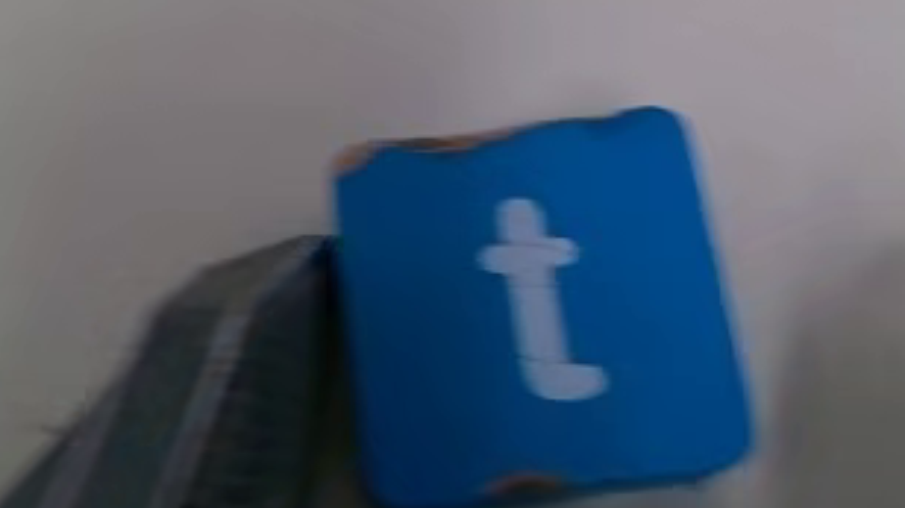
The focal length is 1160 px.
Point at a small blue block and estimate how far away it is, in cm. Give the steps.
Pixel: (536, 315)
Endpoints: (351, 338), (720, 287)
Apparent size = sqrt((720 - 351)^2 + (338 - 287)^2) = 373 px
Actual size ≈ 3.0 cm
Distance = focal length * actual size / apparent size = 1160 * 3.0 / 373 = 9.3 cm
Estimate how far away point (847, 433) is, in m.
0.102
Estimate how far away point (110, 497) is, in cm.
6.4
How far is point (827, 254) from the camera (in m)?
0.107
